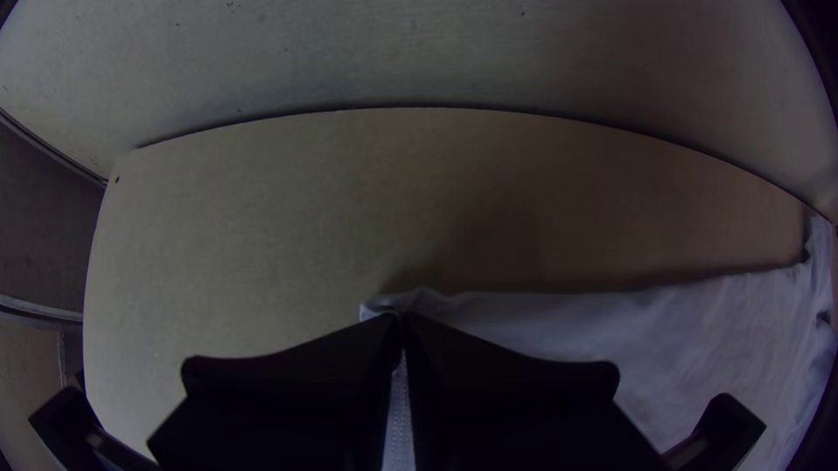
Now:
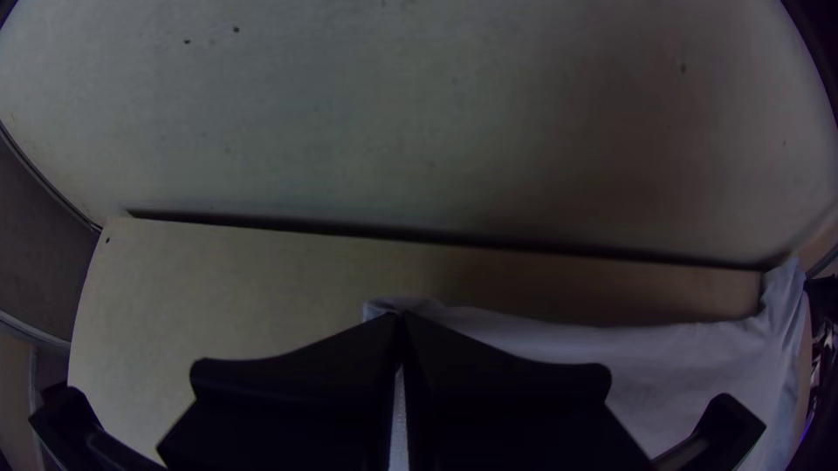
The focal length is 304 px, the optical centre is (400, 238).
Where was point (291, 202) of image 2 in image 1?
[338, 78]
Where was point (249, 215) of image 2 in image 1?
[284, 107]
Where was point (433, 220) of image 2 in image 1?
[512, 89]
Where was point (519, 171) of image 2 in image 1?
[610, 29]
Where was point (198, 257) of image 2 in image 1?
[223, 161]
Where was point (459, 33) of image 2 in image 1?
out of view
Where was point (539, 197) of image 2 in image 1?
[627, 64]
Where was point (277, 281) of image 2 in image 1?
[329, 164]
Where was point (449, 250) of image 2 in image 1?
[539, 119]
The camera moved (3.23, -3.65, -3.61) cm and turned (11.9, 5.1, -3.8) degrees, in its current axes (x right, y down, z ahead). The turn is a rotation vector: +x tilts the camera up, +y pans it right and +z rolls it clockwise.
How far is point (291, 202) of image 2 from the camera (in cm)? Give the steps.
Match in image 1: (338, 78)
Lens distortion: too large to triangulate
Depth ≈ 20.4 cm
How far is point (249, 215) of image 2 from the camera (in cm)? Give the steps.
Match in image 1: (284, 107)
Lens distortion: too large to triangulate
Depth ≈ 22.3 cm
